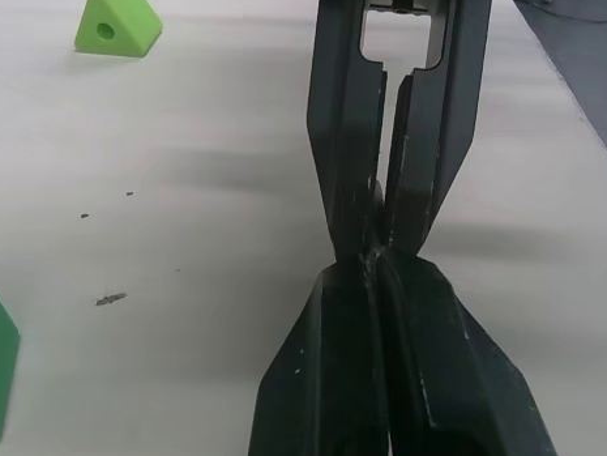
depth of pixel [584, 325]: 0.133 metres
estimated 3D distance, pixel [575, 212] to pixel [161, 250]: 0.132 metres
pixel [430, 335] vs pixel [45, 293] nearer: Pixel [430, 335]
